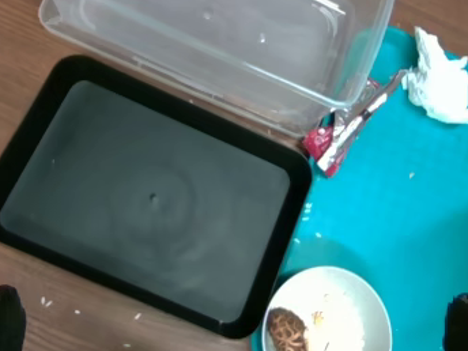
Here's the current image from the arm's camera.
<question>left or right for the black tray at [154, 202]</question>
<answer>left</answer>
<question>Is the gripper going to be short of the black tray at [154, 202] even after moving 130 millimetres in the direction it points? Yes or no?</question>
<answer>yes</answer>
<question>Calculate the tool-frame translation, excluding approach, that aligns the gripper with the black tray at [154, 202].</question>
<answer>left: 80 millimetres and down: 158 millimetres</answer>
